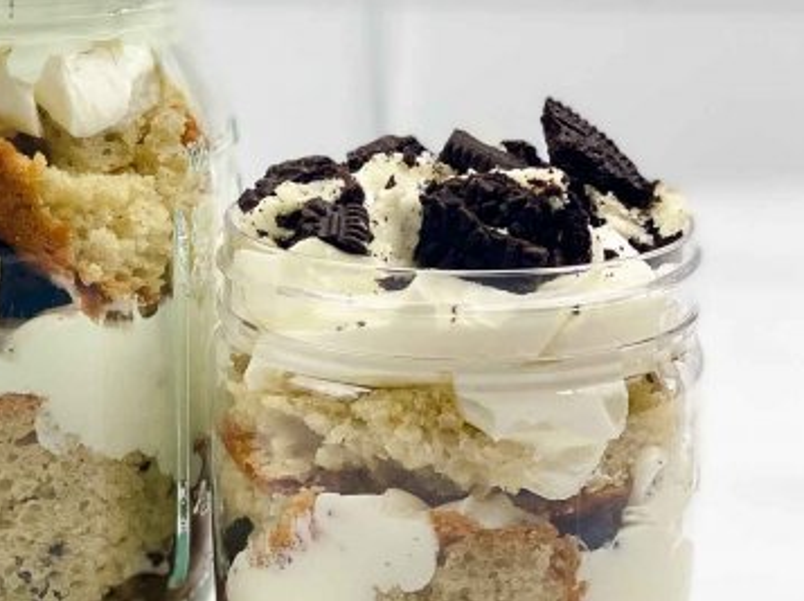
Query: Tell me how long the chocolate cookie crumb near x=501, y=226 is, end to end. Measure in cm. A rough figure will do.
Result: 2
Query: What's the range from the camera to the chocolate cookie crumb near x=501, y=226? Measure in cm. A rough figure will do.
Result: 44
